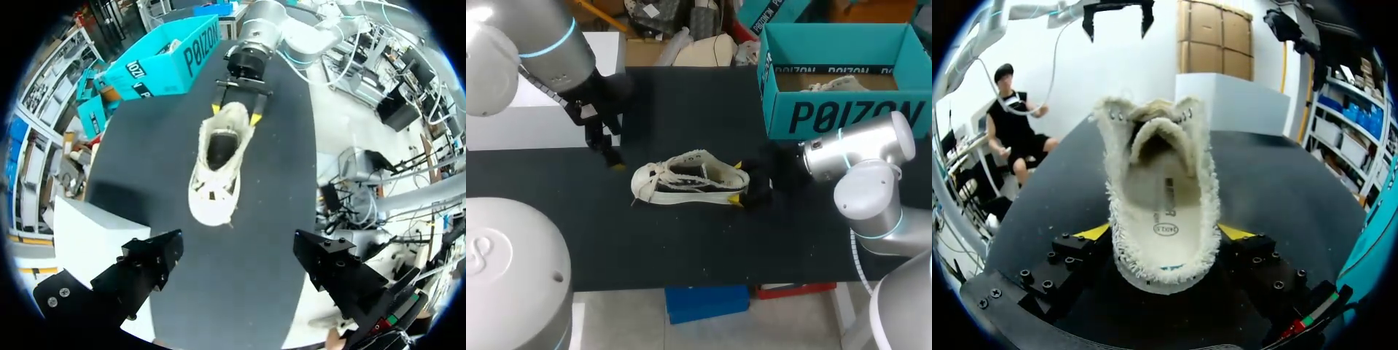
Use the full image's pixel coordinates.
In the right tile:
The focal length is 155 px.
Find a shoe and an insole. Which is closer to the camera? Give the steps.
Shoe: pixel (1158, 182), depth: about 13.6 cm
Insole: pixel (1165, 217), depth: about 11.1 cm
Comparison: 11.1 < 13.6
Closer: insole
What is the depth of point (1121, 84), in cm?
126.7
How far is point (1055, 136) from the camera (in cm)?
143.0
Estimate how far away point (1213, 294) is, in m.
0.080
